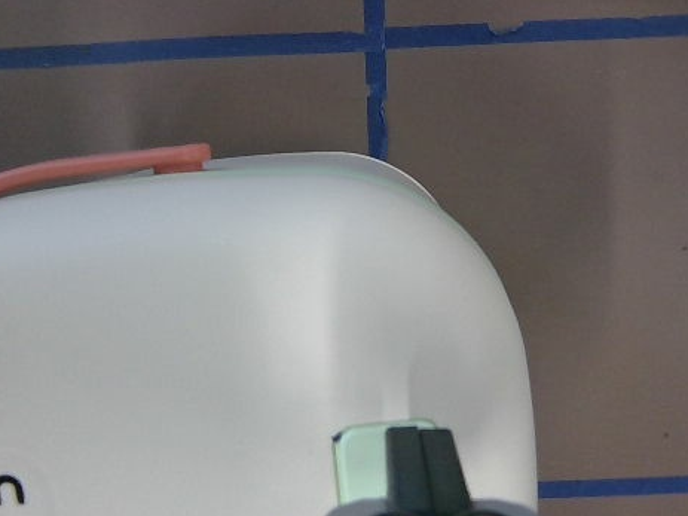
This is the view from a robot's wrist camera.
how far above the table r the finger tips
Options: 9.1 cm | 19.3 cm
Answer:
19.3 cm
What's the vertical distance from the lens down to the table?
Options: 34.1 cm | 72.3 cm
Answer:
34.1 cm
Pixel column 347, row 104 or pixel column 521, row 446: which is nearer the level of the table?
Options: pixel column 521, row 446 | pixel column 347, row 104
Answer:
pixel column 347, row 104
